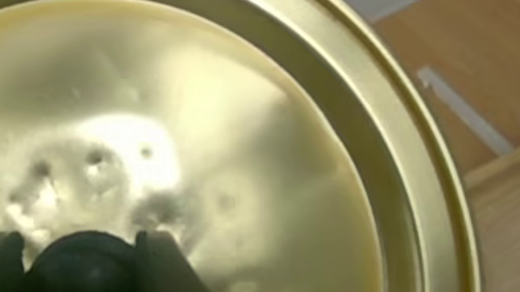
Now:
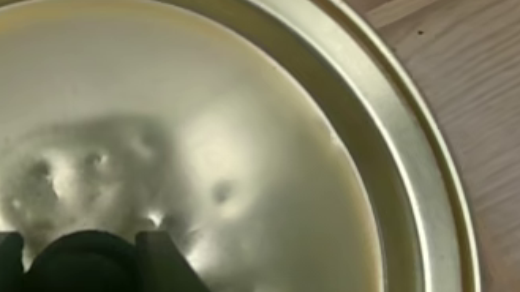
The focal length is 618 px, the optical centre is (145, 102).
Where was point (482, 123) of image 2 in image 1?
out of view
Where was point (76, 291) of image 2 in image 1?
moved
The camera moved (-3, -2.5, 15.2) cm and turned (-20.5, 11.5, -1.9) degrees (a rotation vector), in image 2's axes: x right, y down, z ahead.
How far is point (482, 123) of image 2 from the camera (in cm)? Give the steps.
In image 1: out of view, so can't triangulate
Depth by eye ≈ 24.4 cm
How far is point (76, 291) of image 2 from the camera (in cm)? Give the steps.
In image 1: it moved, so can't triangulate
Depth by eye ≈ 11.3 cm
